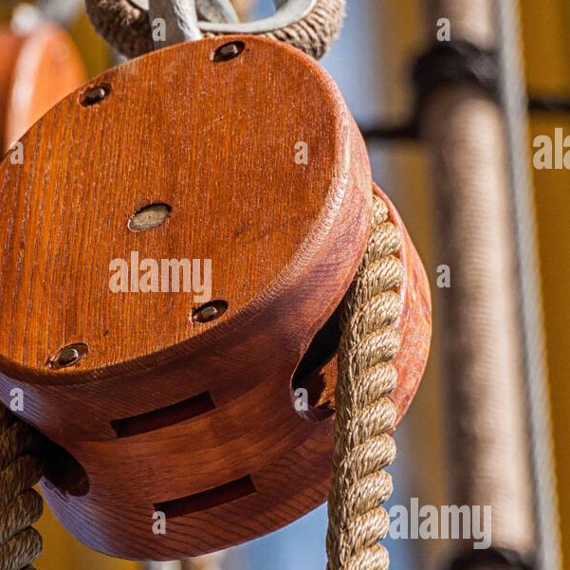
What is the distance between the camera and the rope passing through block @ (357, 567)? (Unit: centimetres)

113.8 cm from the camera.

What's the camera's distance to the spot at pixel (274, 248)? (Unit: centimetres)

Looks like 114.3 cm.

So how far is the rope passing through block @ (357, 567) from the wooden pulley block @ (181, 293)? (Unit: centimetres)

12.7 cm or so.

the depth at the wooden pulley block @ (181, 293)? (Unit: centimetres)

That's 114.2 cm.

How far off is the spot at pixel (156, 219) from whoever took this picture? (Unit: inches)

Looks like 46.2 in.

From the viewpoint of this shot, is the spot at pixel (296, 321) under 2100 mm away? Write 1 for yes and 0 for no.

1

